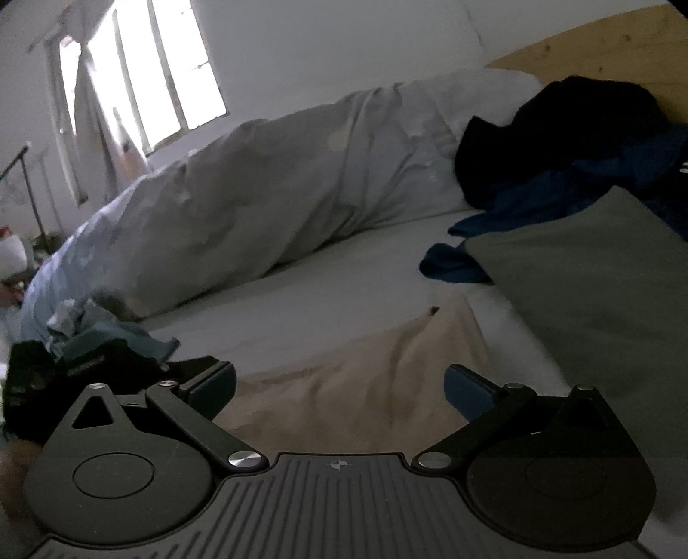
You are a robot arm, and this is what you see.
Query: In this image, is the point at [385, 155] over 10 inches away from the camera?
Options: Yes | No
Result: Yes
Query: Which one is closer up, the point at [336, 292] or the point at [339, 18]?
Options: the point at [339, 18] | the point at [336, 292]
Result: the point at [336, 292]
Query: How far does the camera sit from the point at [378, 542]?
Options: 1.0 inches | 1.5 inches
Result: 1.5 inches
Query: Of the point at [255, 343] and the point at [118, 467], which sits deeper in the scene?
Options: the point at [118, 467] | the point at [255, 343]
Result: the point at [255, 343]
Query: how far the point at [339, 18] from the point at [118, 467]
Options: 26.0 inches | 256.4 inches | 119.6 inches | 55.8 inches
Result: 55.8 inches
